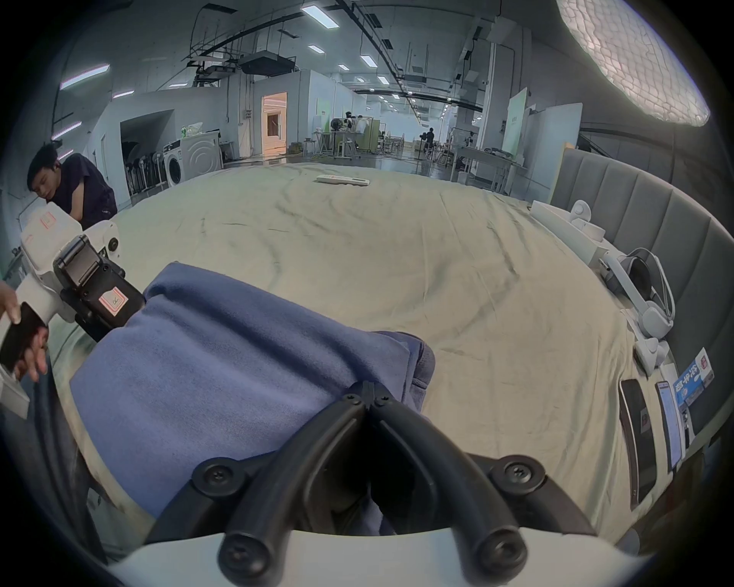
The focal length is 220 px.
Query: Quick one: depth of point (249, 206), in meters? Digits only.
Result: 0.395
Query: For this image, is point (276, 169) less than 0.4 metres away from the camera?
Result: no
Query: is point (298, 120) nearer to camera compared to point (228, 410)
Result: no
